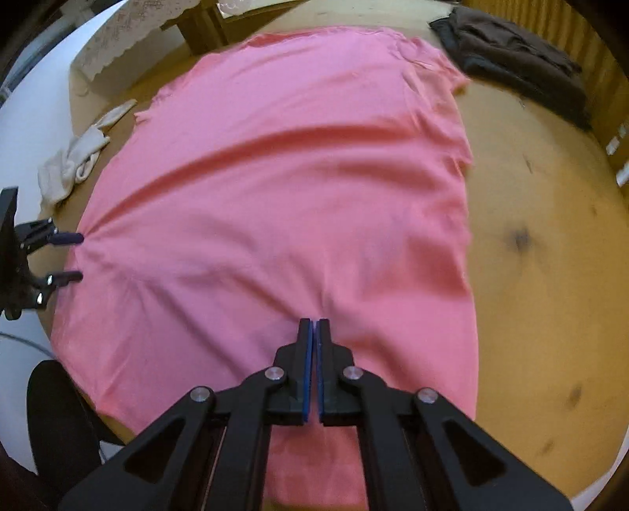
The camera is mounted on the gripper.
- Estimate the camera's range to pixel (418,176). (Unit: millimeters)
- Approx. 150 mm.
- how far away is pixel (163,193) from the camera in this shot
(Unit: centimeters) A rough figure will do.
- Approx. 18 cm.
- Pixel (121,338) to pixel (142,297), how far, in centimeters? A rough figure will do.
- Approx. 4 cm.
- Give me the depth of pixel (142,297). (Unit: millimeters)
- Approx. 146 mm.
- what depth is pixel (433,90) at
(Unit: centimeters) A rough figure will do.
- Approx. 19 cm.
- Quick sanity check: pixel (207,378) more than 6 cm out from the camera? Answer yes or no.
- Yes.
